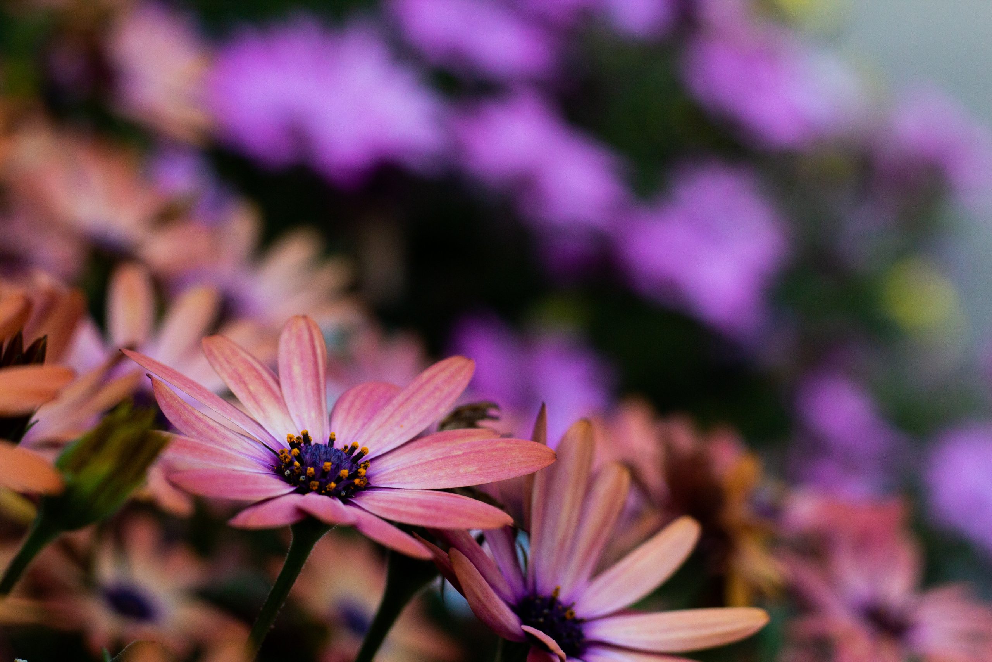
How big is the pink petal seen at (457, 460) along its longest side? Use a full sentence.
The estimate for the length of the pink petal seen at (457, 460) is 0.026 m.
How big is the pink daisy flower seen at (338, 446) along its longest side? Use a full sentence.
The true length of the pink daisy flower seen at (338, 446), not its pixel size, is 0.055 m.
How wide does the hand have to open to take the pink petal seen at (457, 460)? Use a full sentence.
The estimated width of the pink petal seen at (457, 460) is 0.008 m.
how far is it the pink daisy flower seen at (338, 446) to the flower disc florets seen at (322, 467)
Use a full sentence.
As the crow flies, the pink daisy flower seen at (338, 446) to the flower disc florets seen at (322, 467) is 0.011 m.
depth from camera for the pink petal seen at (457, 460)
Use a full sentence.
In camera coordinates, the pink petal seen at (457, 460) has a depth of 0.201 m.
